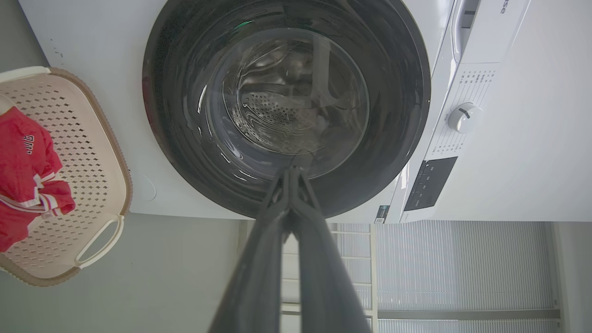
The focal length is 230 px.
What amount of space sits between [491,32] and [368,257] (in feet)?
6.113

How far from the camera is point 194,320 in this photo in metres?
1.046

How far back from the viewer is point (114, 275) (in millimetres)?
603

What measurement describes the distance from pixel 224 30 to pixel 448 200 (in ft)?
2.083

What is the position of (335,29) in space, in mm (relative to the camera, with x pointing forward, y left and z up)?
(352, -64, 207)

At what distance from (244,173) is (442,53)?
432 mm

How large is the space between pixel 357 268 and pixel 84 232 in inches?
74.54

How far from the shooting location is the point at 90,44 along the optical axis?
0.379 m

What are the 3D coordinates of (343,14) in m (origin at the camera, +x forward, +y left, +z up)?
(0.325, -0.072, 0.214)

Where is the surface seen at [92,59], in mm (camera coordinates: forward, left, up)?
(394, 365, 184)

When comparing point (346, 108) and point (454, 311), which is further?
point (454, 311)

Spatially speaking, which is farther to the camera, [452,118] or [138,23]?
[452,118]

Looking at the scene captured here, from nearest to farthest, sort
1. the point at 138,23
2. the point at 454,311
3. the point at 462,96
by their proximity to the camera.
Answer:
the point at 138,23, the point at 462,96, the point at 454,311

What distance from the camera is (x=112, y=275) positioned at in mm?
600

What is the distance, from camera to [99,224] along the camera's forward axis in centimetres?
42.5

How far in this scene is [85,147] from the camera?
430mm

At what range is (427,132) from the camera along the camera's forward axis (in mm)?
450

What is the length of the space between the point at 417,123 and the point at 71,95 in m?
0.595

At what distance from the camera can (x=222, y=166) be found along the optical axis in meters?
0.477

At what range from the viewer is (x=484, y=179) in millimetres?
546

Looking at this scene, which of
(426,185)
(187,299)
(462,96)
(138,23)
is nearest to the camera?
(138,23)

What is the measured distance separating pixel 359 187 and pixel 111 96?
52.6 centimetres

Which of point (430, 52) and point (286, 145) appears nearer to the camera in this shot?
point (430, 52)
